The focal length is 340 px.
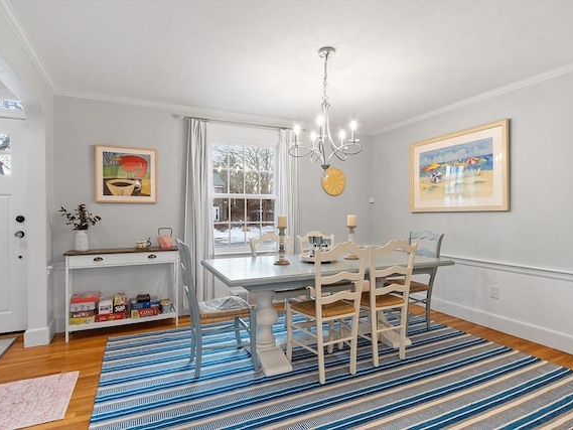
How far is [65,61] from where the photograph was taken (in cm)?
290

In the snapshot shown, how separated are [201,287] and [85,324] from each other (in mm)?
1207

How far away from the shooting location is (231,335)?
3.38 meters

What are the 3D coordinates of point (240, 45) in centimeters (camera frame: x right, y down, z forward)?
(-35, -128, 257)

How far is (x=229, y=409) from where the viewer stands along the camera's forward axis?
2.12m

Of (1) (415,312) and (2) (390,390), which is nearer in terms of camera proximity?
(2) (390,390)

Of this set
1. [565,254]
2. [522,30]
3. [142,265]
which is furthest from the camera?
[142,265]

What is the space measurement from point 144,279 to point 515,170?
4131mm

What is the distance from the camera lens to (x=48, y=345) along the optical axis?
10.4 ft

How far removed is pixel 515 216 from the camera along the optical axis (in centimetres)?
331

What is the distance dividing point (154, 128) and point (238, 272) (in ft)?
7.68

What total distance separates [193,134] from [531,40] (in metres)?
3.35

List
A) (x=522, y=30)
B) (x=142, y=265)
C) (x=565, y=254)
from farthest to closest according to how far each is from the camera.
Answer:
(x=142, y=265)
(x=565, y=254)
(x=522, y=30)

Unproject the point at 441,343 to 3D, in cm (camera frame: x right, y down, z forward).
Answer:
(144, 119, 309)

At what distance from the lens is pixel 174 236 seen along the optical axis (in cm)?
406

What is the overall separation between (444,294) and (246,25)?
3624mm

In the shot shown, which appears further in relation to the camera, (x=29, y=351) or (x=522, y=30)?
(x=29, y=351)

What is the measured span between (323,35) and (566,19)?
62.2 inches

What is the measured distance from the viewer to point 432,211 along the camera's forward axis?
420cm

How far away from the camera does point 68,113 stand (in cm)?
362

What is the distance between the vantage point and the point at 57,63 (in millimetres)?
2946

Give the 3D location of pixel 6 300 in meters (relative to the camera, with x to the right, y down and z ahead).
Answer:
(-2.79, 0.85, 3.44)

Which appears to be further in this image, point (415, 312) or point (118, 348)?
point (415, 312)
